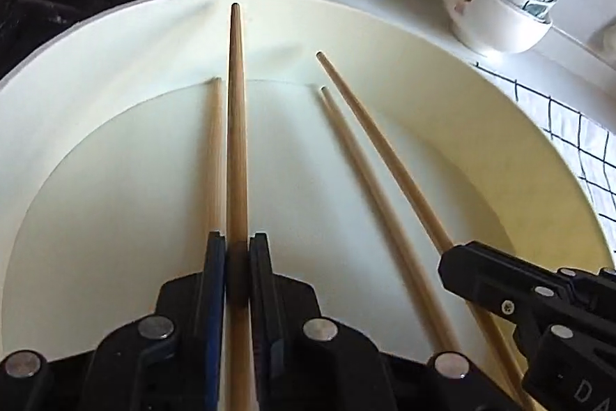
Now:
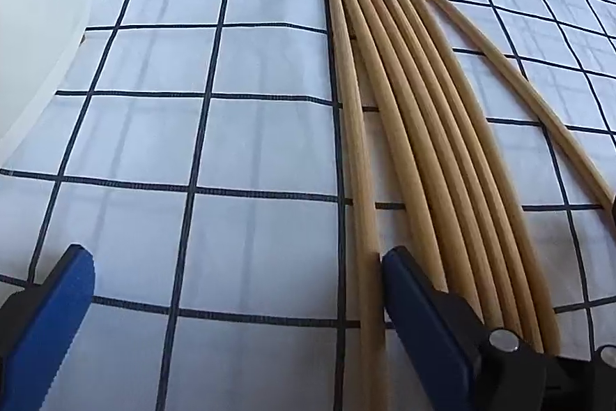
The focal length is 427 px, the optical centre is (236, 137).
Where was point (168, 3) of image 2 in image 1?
hidden
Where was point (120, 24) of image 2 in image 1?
hidden
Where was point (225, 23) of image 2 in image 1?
hidden
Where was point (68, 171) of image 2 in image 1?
out of view
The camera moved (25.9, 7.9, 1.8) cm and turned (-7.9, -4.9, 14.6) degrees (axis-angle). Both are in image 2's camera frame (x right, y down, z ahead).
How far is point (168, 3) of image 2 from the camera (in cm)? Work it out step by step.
Match in image 1: hidden, so can't triangulate
Depth by eye ≈ 19.0 cm
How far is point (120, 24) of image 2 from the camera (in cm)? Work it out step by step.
Match in image 1: hidden, so can't triangulate
Depth by eye ≈ 18.3 cm
